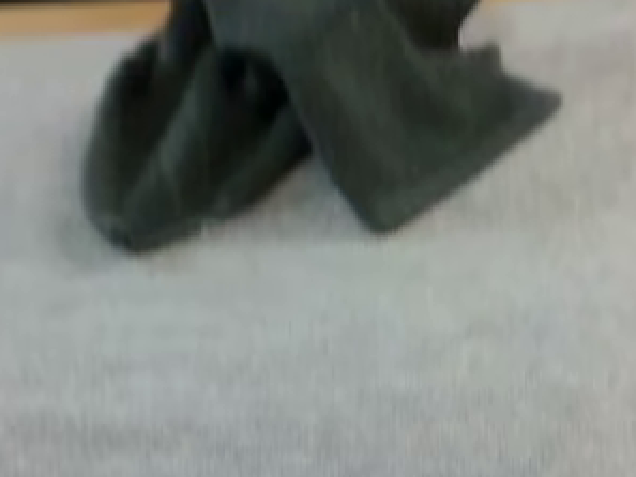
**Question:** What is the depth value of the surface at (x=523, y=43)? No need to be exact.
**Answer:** Roughly 67 centimeters

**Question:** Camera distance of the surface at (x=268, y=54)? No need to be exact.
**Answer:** Roughly 58 centimeters

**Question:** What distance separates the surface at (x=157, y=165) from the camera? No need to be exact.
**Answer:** Roughly 59 centimeters

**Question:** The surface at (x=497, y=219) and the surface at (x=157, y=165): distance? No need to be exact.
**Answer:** Roughly 15 centimeters

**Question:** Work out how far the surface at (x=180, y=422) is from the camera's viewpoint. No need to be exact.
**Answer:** Roughly 48 centimeters

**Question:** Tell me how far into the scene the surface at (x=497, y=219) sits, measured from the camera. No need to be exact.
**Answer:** Roughly 56 centimeters

